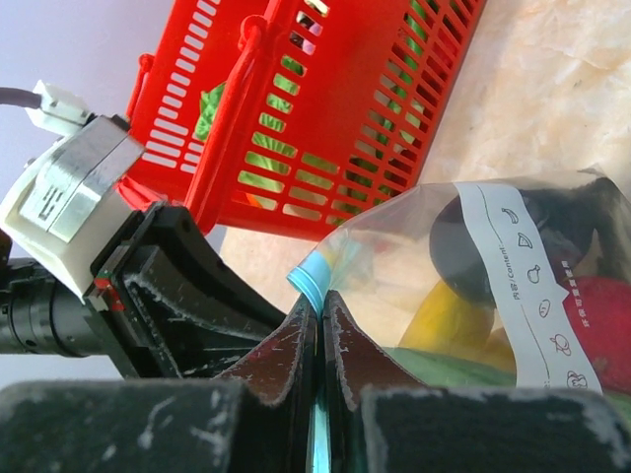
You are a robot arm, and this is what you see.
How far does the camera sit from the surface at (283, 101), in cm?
35.0 cm
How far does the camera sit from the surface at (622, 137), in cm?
31.6 cm
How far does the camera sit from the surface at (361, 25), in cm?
35.1 cm
